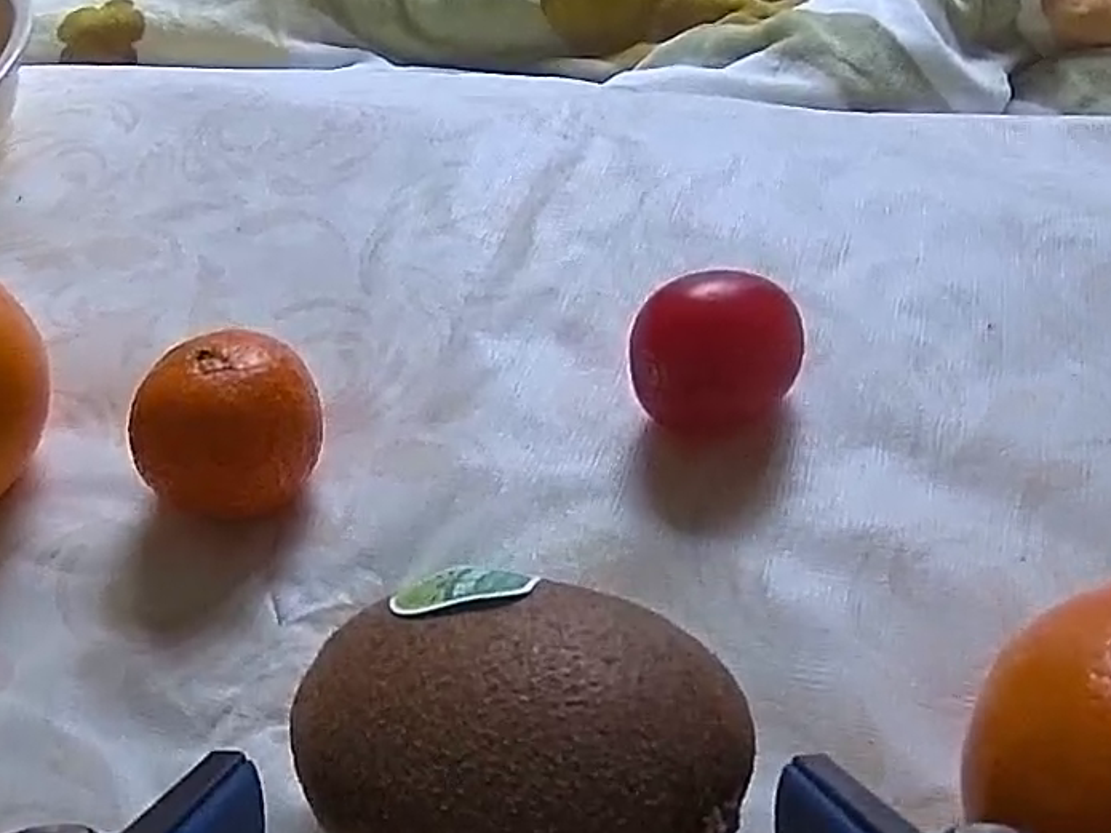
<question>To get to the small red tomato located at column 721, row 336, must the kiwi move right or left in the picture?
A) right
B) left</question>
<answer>A</answer>
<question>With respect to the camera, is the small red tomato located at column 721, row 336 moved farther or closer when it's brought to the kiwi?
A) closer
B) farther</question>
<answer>A</answer>
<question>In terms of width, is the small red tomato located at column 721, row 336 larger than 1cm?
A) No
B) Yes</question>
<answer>B</answer>
